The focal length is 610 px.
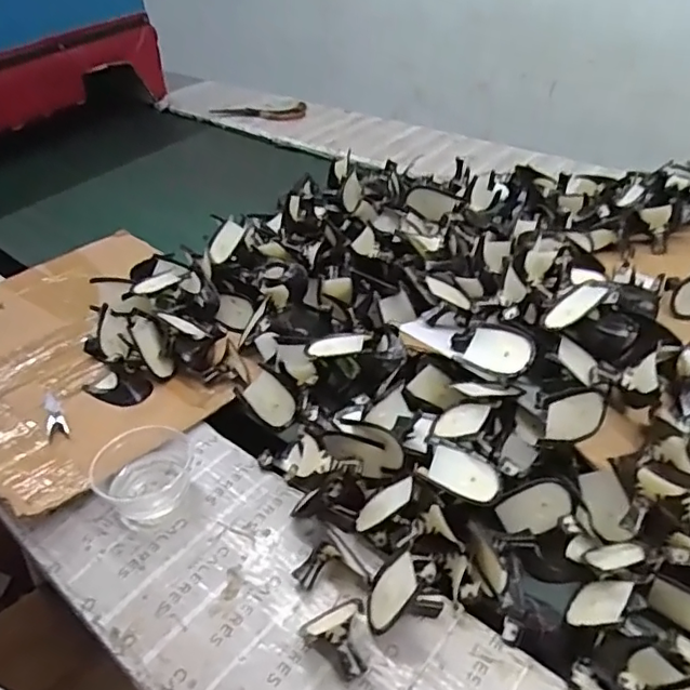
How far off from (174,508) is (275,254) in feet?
1.21

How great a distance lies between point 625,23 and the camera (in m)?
1.54

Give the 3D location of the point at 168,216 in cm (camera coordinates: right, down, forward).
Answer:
(-39.7, -28.7, 137.4)

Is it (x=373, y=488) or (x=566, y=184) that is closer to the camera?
(x=373, y=488)

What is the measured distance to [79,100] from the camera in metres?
1.34

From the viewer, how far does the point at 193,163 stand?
4.256 ft

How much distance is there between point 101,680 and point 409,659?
2.902 feet

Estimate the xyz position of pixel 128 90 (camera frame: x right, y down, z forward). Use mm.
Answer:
(-495, -581, 1398)

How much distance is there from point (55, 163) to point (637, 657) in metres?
1.36

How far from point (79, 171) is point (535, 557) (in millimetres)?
1275

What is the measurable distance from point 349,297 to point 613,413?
0.33m

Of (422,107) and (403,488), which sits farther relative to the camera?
(422,107)

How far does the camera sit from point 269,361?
2.268ft

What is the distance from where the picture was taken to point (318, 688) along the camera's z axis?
1.446ft

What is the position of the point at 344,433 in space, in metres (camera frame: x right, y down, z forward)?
(0.000, 0.081, 0.561)

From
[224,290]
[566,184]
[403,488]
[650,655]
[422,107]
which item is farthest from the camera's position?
[422,107]

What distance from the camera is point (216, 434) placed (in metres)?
0.65

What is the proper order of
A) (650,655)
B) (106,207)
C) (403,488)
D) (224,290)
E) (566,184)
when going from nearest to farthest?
(650,655) → (403,488) → (224,290) → (566,184) → (106,207)

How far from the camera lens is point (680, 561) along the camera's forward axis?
0.46 meters

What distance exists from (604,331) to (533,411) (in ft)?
0.33

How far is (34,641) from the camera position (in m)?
1.06

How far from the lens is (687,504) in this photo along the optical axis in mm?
489

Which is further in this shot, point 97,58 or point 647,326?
point 97,58
